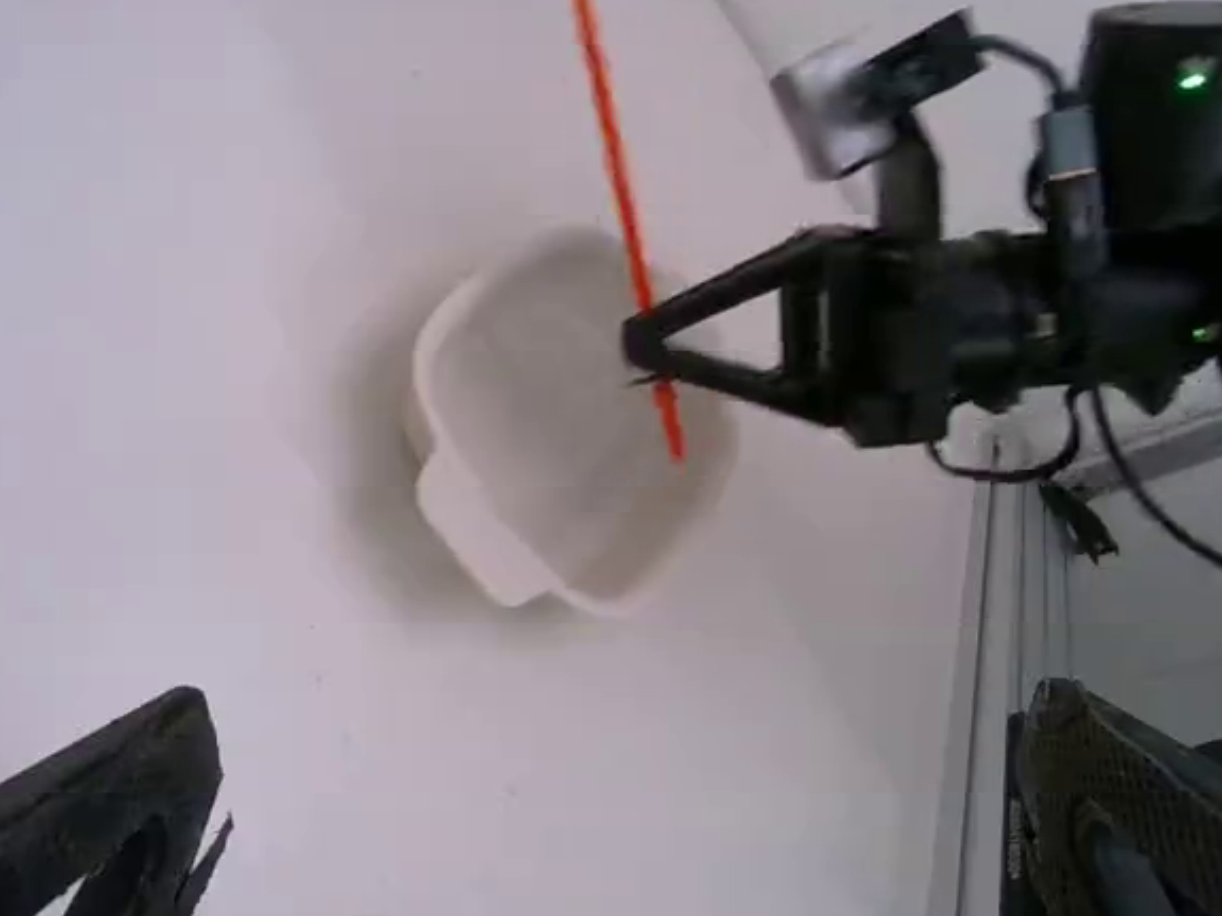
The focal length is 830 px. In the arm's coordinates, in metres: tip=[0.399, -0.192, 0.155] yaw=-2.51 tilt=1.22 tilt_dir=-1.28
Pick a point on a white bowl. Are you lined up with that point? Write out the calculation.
White bowl: at (496, 547)
Going straight down, the gripper lands at: (122, 893)
Offset right in the image ≈ 0.074 m
Offset up in the image ≈ 0.108 m
Image right, in the arm's axes = (cos(yaw), sin(yaw)) = (cos(-2.51), sin(-2.51)) = (-0.807, -0.590)
Image up, in the arm's axes = (-sin(yaw), cos(yaw)) = (0.590, -0.807)
Move = offset right × image right + offset up × image up = 0.074 × (-0.807, -0.590) + 0.108 × (0.590, -0.807) = (0.004, -0.131) m
New position = tip + move = (0.399, -0.192) + (0.004, -0.131) = (0.403, -0.323) m
Length of the move = √(0.004² + (-0.131)²) = 0.131 m
Lined up (within 0.02 m)? 0.131 ≥ 0.02, so no
